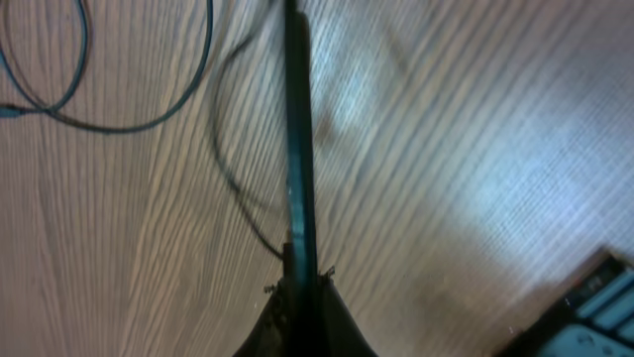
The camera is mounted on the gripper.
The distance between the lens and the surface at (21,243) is 382 millimetres.
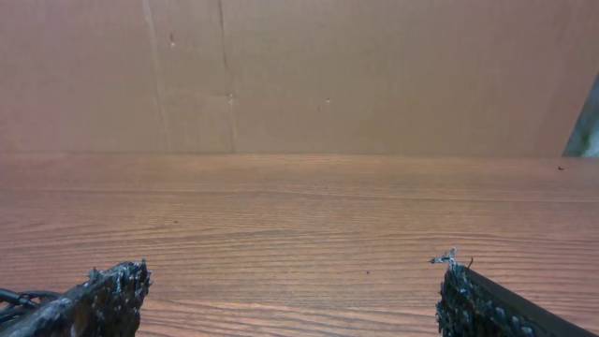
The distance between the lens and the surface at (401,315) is 286 millimetres.
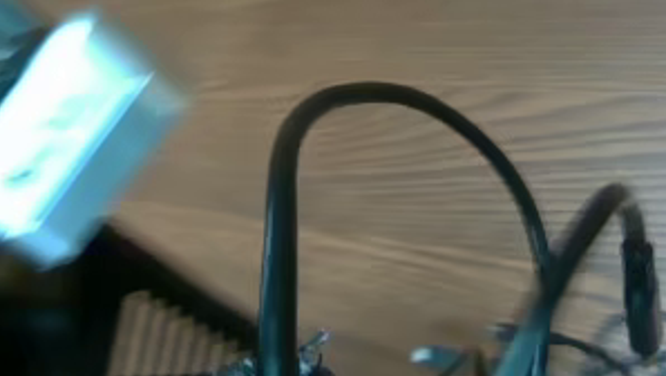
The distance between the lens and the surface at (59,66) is 121 millimetres.
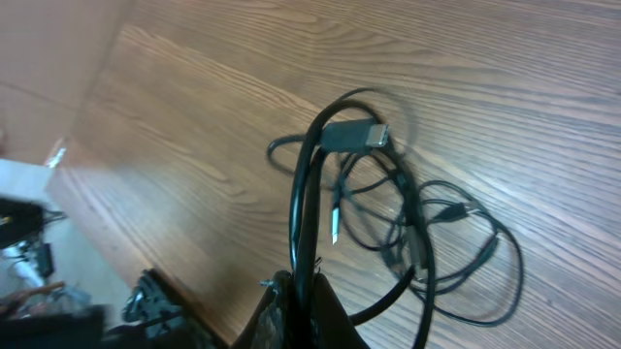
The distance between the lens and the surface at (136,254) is 559 millimetres.
